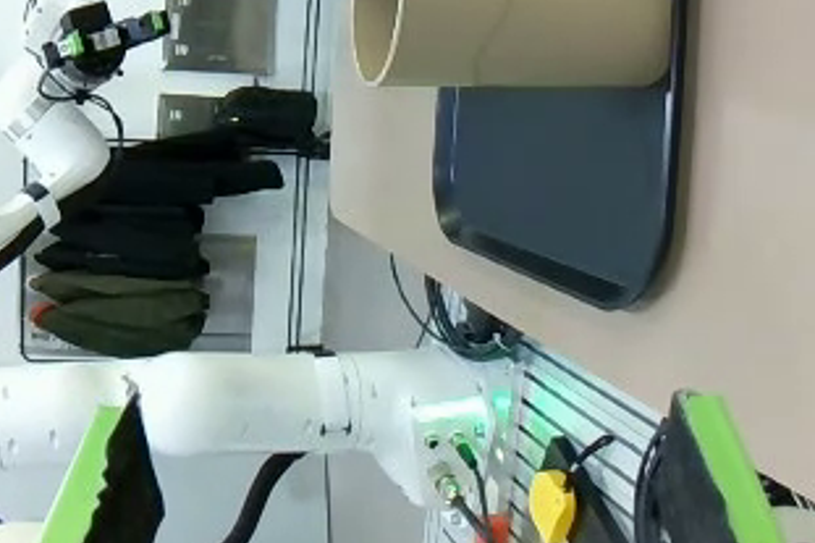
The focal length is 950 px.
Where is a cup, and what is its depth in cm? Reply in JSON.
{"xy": [462, 6], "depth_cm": 43.2}
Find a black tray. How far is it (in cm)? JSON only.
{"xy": [554, 177], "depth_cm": 61.3}
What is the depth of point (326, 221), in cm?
433.2
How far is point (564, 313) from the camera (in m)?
0.591
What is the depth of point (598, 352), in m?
0.549
